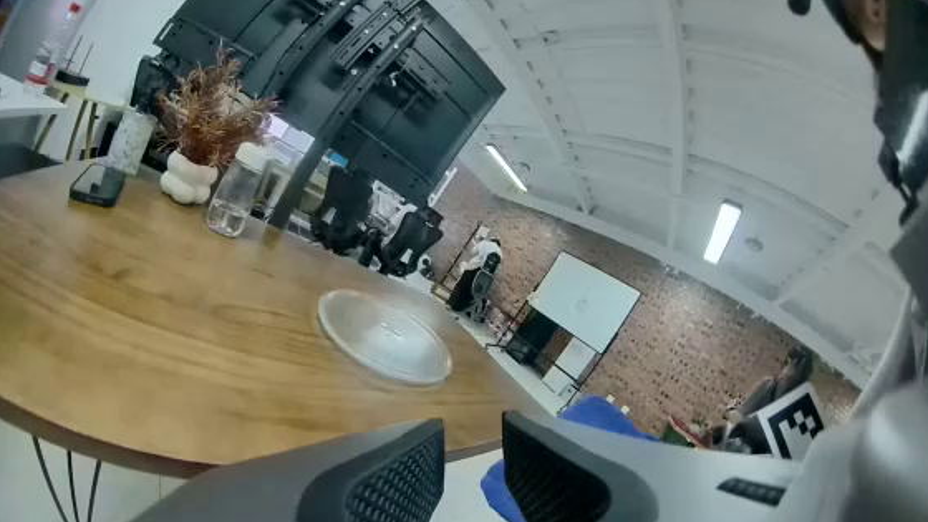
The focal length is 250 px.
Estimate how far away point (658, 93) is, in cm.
143.9
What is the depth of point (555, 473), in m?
0.072
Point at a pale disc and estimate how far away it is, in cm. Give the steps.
Position in the image: (383, 335)
Edges: (318, 305), (450, 371)
Apparent span = √((450 - 318)² + (371 - 305)²) = 148 px
Actual span ≈ 24.8 cm
Depth = focal length · actual span / apparent span = 250 · 24.8 / 148 = 41.9 cm
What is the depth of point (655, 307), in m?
3.083
